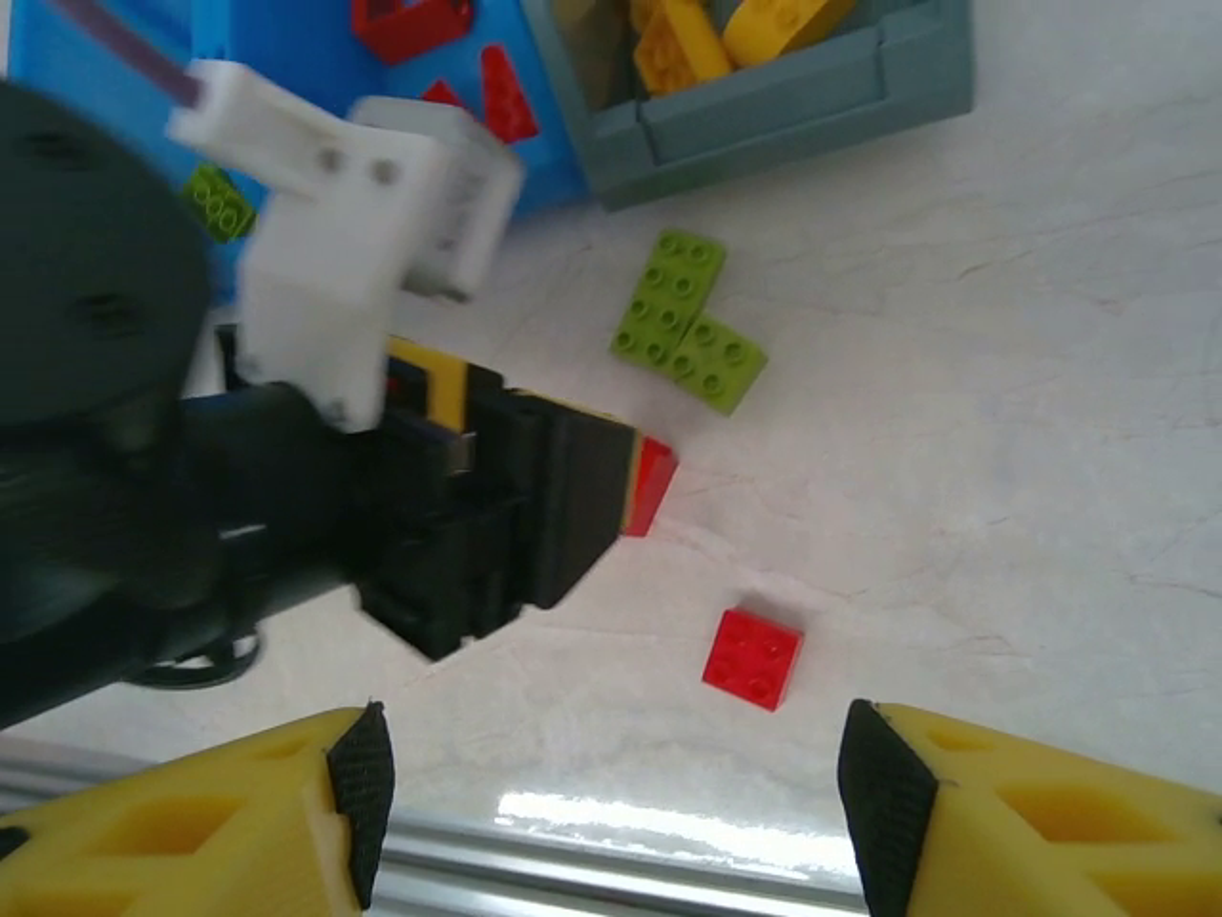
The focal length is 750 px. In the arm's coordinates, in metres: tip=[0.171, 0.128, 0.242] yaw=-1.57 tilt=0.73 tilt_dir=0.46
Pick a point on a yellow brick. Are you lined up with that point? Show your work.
Yellow brick: at (766, 29)
Spot straight below the gripper: (826, 643)
Error right in the image ~ -0.004 m
Error up in the image ~ 0.264 m
Image right, in the arm's axes = (cos(yaw), sin(yaw)) = (cos(-1.57), sin(-1.57)) = (0.001, -1.000)
Image up, in the arm's axes = (-sin(yaw), cos(yaw)) = (1.000, 0.001)
Move = error right * image right + error up * image up = -0.004 * (0.001, -1.000) + 0.264 * (1.000, 0.001) = (0.264, 0.004) m
Goal = tip + move = (0.171, 0.128) + (0.264, 0.004) = (0.435, 0.132) m
Length of the move = sqrt(0.264**2 + 0.004**2) = 0.264 m
Lined up (within 0.02 m)? 0.264 >= 0.02, so no
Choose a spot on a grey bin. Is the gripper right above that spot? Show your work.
Grey bin: at (892, 71)
Spot straight below the gripper: (826, 643)
Error right in the image ~ 0.045 m
Error up in the image ~ 0.205 m
Image right, in the arm's axes = (cos(yaw), sin(yaw)) = (cos(-1.57), sin(-1.57)) = (0.001, -1.000)
Image up, in the arm's axes = (-sin(yaw), cos(yaw)) = (1.000, 0.001)
Move = error right * image right + error up * image up = 0.045 * (0.001, -1.000) + 0.205 * (1.000, 0.001) = (0.205, -0.045) m
Goal = tip + move = (0.171, 0.128) + (0.205, -0.045) = (0.376, 0.083) m
Length of the move = sqrt(0.205**2 + (-0.045)**2) = 0.210 m
Lined up (within 0.02 m)? 0.210 >= 0.02, so no
